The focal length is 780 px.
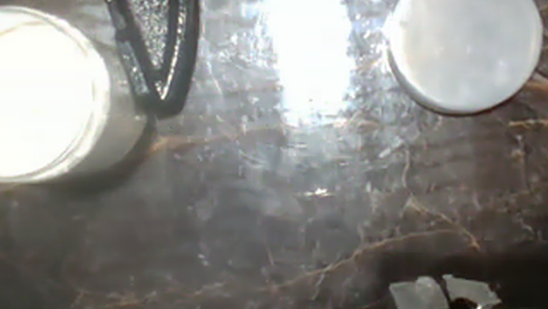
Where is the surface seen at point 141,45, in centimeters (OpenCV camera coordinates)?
(-5.5, -4.6, 32.7)

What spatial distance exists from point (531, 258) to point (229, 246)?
131mm

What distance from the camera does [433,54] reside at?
0.322 meters

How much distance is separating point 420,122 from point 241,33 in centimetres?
8.7

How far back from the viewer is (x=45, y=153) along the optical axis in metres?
0.274

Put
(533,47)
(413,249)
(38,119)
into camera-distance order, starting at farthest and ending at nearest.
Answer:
(413,249) → (533,47) → (38,119)

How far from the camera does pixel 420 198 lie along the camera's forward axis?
1.104 feet

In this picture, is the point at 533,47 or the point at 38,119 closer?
the point at 38,119

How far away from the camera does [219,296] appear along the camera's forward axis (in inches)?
13.46

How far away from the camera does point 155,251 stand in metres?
0.344

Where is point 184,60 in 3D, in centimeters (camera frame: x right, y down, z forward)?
(-3.8, -4.0, 33.2)

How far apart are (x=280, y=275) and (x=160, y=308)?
54mm

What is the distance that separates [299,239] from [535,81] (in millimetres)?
123

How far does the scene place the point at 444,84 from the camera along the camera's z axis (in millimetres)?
322

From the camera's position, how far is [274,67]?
1.114 ft

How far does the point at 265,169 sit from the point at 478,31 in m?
0.108

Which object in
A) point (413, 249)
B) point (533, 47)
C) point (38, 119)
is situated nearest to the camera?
point (38, 119)

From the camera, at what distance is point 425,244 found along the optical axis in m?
0.336

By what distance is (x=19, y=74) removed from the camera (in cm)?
27.4

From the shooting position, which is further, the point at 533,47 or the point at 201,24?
the point at 201,24

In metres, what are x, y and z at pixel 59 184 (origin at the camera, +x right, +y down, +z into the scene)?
(-0.094, 0.013, 0.345)

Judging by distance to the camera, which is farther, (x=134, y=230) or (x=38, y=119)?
(x=134, y=230)

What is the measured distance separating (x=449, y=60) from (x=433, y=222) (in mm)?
70
